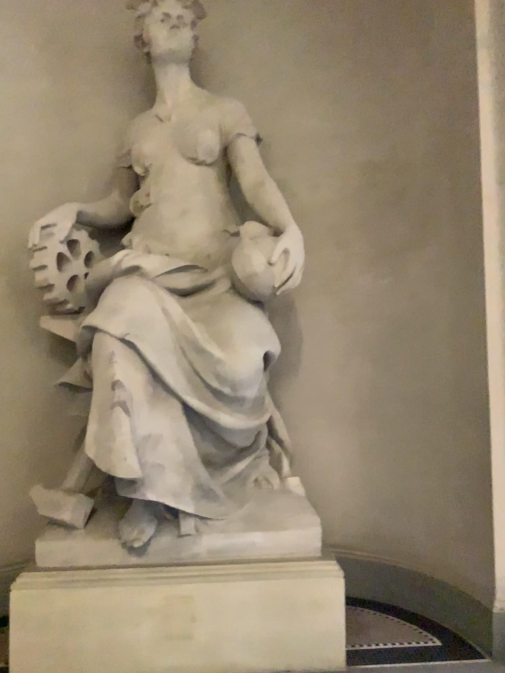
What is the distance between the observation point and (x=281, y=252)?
2.68 m

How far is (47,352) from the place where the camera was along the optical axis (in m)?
3.59

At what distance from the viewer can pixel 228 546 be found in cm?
276

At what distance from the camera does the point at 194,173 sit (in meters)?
3.16

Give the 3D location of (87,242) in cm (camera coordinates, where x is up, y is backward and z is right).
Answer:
(53, -318, -95)

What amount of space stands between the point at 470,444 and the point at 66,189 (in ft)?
9.59

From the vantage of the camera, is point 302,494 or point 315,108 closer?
point 302,494

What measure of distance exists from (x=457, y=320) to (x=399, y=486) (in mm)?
1077

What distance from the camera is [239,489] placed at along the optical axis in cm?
302

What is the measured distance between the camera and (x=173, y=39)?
10.9 feet

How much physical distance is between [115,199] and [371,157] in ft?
5.46

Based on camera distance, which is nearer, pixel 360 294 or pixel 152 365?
pixel 152 365

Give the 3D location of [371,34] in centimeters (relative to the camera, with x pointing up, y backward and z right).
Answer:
(193, -360, 75)

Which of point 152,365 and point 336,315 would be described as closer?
point 152,365

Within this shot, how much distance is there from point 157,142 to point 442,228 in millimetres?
1708

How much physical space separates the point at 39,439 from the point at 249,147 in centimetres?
218

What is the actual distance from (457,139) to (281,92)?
1323 mm

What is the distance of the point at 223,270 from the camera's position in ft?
9.49

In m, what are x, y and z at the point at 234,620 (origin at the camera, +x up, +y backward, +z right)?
(-1.35, -2.65, -0.09)

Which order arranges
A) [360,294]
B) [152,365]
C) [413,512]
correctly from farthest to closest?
[360,294]
[413,512]
[152,365]

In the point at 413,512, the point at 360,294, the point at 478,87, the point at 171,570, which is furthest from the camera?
the point at 360,294

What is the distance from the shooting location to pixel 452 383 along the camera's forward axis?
10.2ft

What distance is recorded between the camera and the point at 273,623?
266 centimetres
